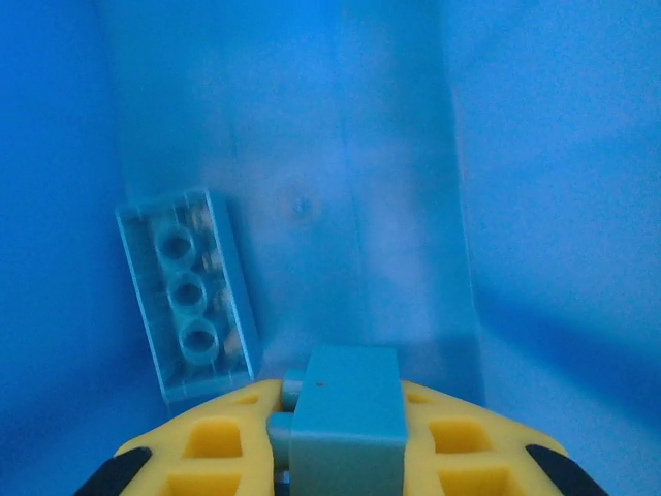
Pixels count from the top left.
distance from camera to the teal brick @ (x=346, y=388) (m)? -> Approximately 0.073 metres.
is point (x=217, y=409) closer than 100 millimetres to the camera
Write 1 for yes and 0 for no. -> 1
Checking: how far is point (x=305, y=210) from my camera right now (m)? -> Approximately 0.153 metres.
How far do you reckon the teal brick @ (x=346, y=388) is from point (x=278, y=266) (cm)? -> Approximately 8.6 centimetres.
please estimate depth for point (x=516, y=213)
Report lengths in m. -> Approximately 0.121 metres.
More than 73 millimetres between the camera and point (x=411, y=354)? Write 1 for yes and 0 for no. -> 1
